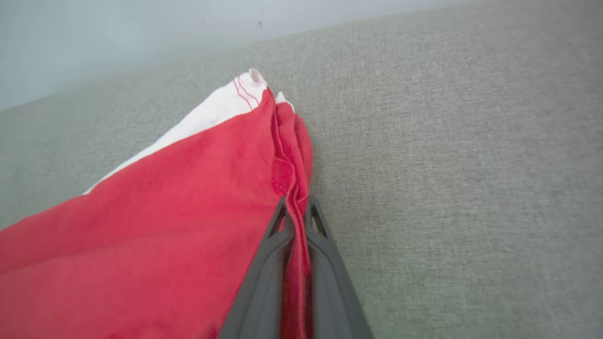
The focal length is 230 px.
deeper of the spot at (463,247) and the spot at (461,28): The spot at (461,28)
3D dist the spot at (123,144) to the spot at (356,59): 0.196 meters
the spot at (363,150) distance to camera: 0.136 meters
